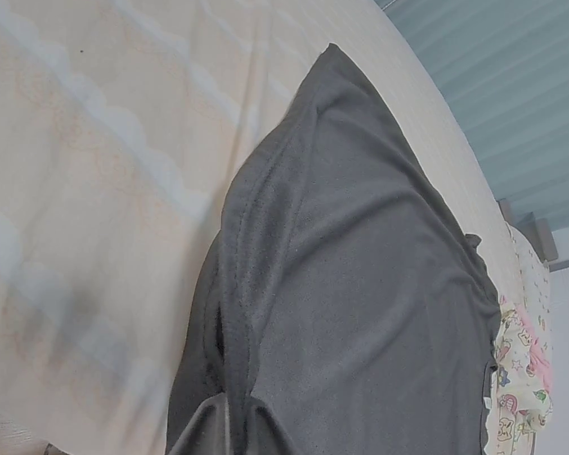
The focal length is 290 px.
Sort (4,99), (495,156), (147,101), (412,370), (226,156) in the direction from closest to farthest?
1. (4,99)
2. (147,101)
3. (226,156)
4. (412,370)
5. (495,156)

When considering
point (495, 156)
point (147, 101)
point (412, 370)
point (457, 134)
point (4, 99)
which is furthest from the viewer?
point (495, 156)

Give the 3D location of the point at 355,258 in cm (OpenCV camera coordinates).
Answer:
(5.4, 2.3, 22.1)

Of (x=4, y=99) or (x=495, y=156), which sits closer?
(x=4, y=99)

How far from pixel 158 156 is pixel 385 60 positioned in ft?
2.011

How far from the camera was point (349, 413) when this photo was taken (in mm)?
169

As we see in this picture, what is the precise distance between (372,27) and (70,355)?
86.2 centimetres

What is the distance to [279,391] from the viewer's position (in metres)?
0.137

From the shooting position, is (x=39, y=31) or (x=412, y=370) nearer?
(x=39, y=31)

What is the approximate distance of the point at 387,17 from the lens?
101.7 centimetres

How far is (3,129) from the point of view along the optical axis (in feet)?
0.272

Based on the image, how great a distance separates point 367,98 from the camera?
339 millimetres

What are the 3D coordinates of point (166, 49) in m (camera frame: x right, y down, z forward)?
(-0.071, -0.116, 0.163)

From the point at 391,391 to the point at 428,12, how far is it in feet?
5.365

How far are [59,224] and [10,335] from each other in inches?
1.82

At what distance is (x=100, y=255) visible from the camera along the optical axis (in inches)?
3.99

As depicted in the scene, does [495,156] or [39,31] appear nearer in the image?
[39,31]

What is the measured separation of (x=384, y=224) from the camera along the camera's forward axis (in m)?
0.273

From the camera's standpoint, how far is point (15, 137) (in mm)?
86

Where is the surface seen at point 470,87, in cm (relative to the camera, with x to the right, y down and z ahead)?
(97.6, -72.5, 134.7)

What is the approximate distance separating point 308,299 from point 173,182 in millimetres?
102

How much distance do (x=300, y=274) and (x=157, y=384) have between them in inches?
3.97

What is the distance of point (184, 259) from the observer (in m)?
0.128
